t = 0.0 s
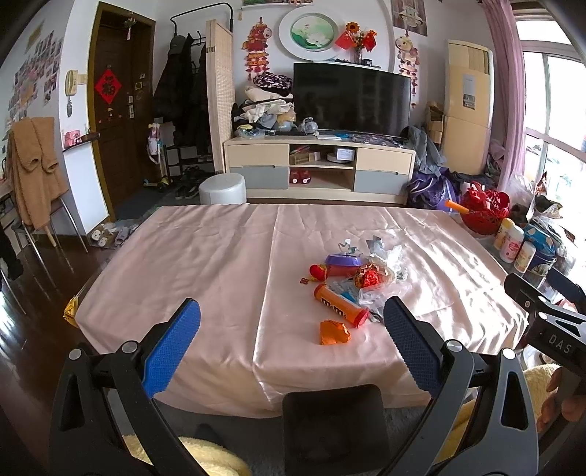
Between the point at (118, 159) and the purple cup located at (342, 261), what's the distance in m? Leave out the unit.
2.279
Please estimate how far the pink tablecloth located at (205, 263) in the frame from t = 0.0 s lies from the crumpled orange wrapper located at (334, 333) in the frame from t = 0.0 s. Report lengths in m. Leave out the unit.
0.295
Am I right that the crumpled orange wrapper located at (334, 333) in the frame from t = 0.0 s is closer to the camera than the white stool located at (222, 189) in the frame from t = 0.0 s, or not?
yes
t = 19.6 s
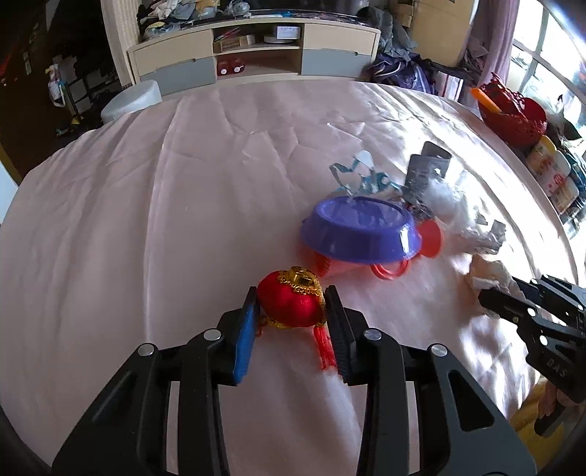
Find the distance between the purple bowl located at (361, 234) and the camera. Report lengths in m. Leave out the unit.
0.110
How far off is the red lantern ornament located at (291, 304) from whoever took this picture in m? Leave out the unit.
0.098
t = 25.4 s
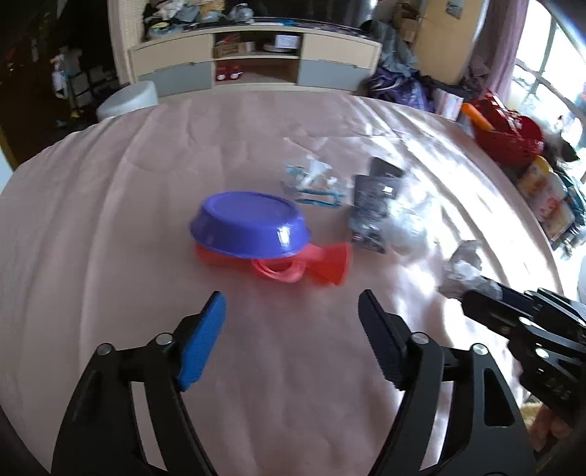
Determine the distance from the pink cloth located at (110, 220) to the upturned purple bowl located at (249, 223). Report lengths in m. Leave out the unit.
0.141
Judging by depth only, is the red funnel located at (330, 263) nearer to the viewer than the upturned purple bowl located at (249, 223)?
no
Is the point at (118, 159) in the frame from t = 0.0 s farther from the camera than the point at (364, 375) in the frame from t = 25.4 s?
yes
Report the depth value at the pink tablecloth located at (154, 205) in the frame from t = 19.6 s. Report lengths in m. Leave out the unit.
0.161
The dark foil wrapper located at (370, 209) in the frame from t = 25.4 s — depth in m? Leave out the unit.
0.134
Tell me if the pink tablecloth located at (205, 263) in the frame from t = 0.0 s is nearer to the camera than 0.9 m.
yes
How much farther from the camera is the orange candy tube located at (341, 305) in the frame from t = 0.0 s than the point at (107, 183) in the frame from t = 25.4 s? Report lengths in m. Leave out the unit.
0.163
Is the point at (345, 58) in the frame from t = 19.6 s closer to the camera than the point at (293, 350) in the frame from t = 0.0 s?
no
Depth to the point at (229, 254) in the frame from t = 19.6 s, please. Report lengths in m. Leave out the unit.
0.144
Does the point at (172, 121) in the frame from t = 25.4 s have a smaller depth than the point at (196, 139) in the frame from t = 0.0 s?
yes
